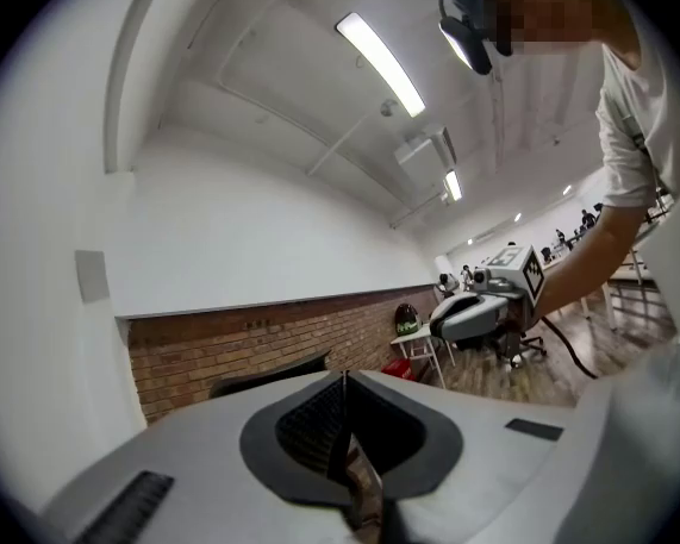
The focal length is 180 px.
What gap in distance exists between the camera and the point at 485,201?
3705mm

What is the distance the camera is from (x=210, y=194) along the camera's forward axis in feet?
3.979

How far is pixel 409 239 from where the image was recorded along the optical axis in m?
4.498

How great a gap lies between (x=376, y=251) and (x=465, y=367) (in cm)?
225.6

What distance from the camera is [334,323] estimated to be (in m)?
1.741

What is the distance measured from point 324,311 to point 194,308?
110.3 cm

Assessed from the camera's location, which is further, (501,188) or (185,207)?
(501,188)

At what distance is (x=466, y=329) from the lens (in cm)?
17.1

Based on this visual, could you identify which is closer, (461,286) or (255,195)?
(255,195)

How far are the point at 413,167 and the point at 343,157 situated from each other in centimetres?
99.2

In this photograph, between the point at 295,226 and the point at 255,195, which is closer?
the point at 255,195

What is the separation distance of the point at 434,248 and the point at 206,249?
5.009 m

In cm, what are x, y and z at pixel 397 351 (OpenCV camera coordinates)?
(80.0, 111.8, 230.5)

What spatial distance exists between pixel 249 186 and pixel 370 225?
212.8cm

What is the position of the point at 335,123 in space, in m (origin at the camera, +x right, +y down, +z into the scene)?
(-0.070, -1.877, 1.905)

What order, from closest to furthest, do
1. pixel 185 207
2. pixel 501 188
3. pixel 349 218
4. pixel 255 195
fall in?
1. pixel 185 207
2. pixel 255 195
3. pixel 349 218
4. pixel 501 188

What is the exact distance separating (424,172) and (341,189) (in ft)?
4.403

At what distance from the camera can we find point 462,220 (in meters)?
4.095

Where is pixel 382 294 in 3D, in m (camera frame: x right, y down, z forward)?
(0.643, 0.338, 2.624)

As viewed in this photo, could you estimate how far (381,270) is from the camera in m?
2.725

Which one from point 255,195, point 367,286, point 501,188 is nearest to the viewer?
point 255,195

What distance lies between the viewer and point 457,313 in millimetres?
188

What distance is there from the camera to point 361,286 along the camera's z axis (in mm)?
2191
